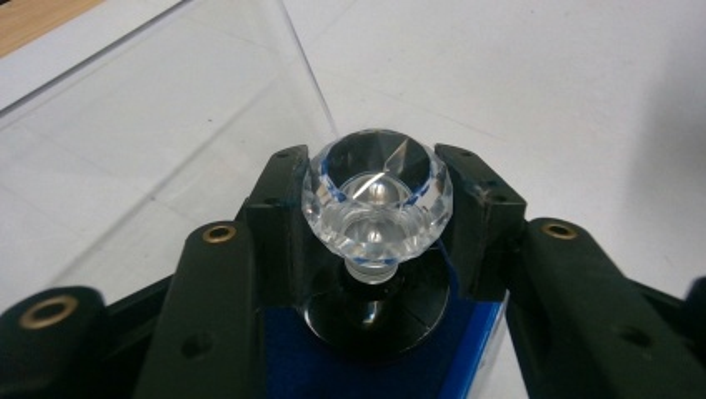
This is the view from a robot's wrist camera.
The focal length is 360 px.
Q: What's the camera depth reading for the spot at pixel 208,311?
Options: 5.6 centimeters | 11.9 centimeters | 54.4 centimeters | 25.5 centimeters
A: 5.6 centimeters
Q: What's the camera depth reading for the spot at pixel 650,100?
Options: 4.6 centimeters | 9.9 centimeters | 21.5 centimeters
A: 21.5 centimeters
Q: What's the camera depth reading for the spot at pixel 623,211?
Options: 34.9 centimeters | 17.2 centimeters
A: 17.2 centimeters
Q: What's the camera depth reading for the spot at pixel 252,221?
Options: 1.9 centimeters | 3.9 centimeters | 7.8 centimeters
A: 7.8 centimeters
